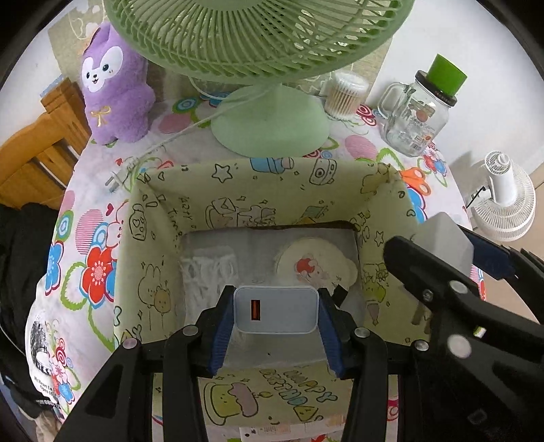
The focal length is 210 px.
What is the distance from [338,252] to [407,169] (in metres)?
0.210

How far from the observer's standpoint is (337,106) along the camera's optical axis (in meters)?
0.277

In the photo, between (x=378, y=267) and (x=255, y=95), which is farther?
(x=255, y=95)

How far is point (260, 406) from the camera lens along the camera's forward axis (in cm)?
8.7

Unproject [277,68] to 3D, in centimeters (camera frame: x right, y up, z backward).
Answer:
(0.3, 12.6, -11.8)

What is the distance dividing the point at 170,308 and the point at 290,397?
111 mm

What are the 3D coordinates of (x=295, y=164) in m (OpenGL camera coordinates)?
(0.014, 0.047, -0.127)

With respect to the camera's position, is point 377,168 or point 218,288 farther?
point 218,288

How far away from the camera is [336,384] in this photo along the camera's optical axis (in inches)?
4.10

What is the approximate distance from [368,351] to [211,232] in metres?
0.169

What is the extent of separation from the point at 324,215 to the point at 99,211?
280mm

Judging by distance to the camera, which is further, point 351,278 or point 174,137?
point 174,137

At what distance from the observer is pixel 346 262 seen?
193mm

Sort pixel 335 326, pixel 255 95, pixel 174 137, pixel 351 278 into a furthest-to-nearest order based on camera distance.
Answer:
pixel 174 137
pixel 255 95
pixel 351 278
pixel 335 326

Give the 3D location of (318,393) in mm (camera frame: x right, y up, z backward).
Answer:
(26, -93, -96)

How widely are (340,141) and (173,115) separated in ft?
0.886

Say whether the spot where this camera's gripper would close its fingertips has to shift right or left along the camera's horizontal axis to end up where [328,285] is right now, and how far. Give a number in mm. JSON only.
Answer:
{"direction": "right", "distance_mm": 50}

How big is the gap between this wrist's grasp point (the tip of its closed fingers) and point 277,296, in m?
0.027

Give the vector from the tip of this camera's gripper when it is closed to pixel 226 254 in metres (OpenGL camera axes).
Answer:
(-0.042, 0.020, -0.050)

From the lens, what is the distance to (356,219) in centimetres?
18.9

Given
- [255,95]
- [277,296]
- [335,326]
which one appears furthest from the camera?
[255,95]

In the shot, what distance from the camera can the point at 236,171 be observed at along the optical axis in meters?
0.125

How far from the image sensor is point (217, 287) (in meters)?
0.166

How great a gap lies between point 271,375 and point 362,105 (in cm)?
44.6

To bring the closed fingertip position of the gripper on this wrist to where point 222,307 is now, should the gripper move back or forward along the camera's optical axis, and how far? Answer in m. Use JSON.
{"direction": "back", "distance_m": 0.038}

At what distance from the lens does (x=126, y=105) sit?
192mm

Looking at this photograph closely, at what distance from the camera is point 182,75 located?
251 mm
